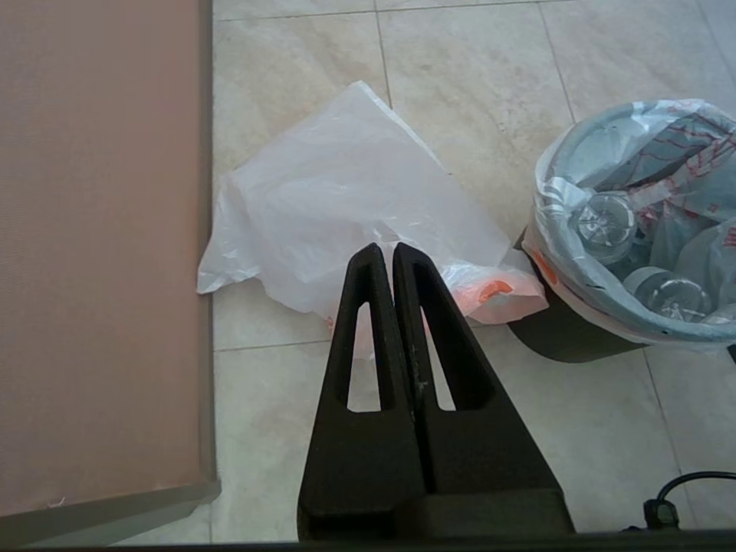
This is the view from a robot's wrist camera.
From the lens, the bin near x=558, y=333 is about 602 millimeters away.
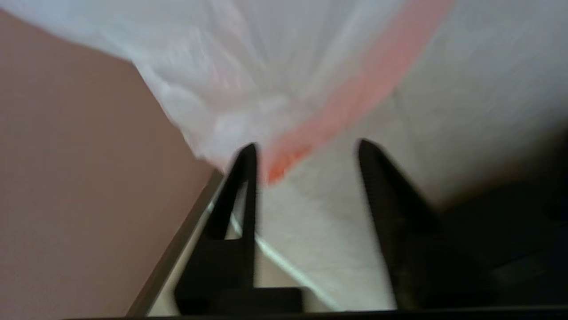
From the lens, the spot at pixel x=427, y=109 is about 409 millimeters away.
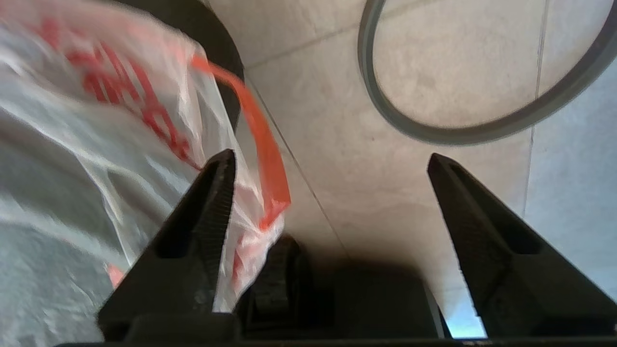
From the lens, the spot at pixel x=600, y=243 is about 529 millimeters away.
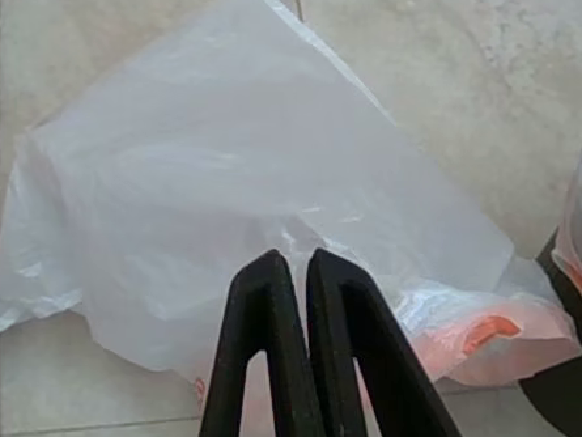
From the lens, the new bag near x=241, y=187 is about 528 millimeters away.
